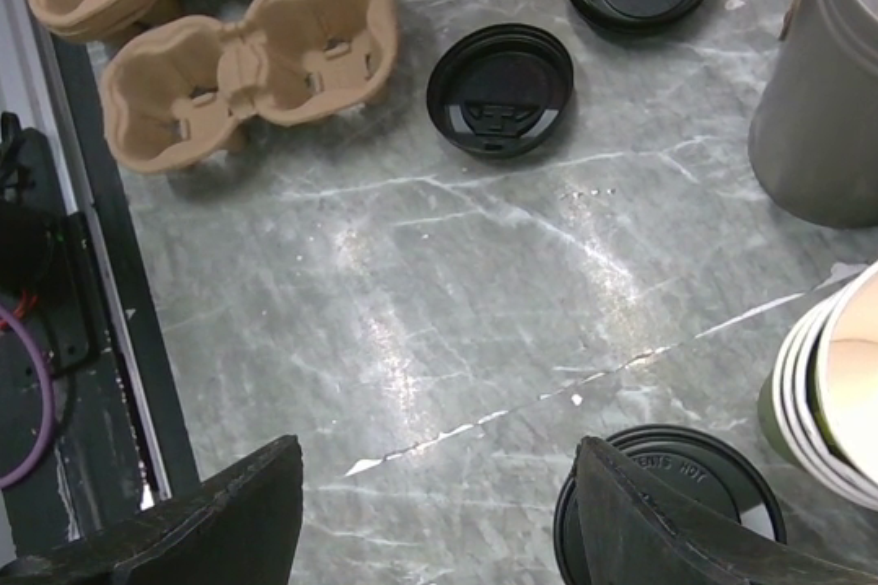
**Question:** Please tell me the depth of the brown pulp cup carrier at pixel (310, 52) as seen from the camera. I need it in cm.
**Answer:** 45

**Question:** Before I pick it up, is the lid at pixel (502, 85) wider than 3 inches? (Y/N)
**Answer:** Y

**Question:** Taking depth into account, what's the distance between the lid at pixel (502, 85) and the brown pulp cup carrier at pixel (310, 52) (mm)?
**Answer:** 144

